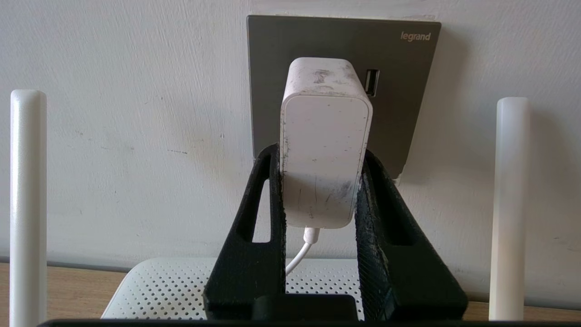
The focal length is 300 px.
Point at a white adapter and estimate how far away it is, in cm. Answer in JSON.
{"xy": [324, 150], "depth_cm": 10.9}
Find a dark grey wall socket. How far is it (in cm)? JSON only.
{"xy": [399, 113], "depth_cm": 16.0}
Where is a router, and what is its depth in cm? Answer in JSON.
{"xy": [181, 286], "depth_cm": 20.7}
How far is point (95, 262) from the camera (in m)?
0.262
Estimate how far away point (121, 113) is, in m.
0.188
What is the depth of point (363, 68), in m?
0.149
